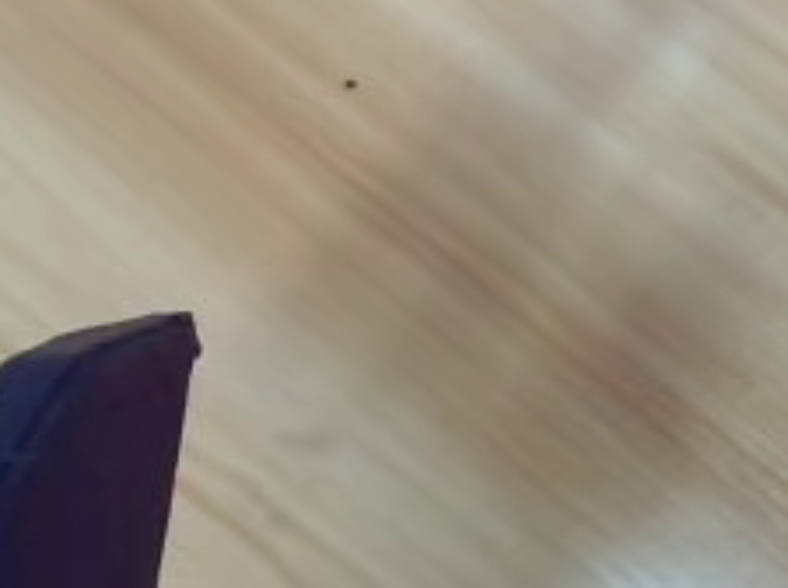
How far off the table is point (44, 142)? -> ~0.0 centimeters.
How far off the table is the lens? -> ~25.5 centimeters.
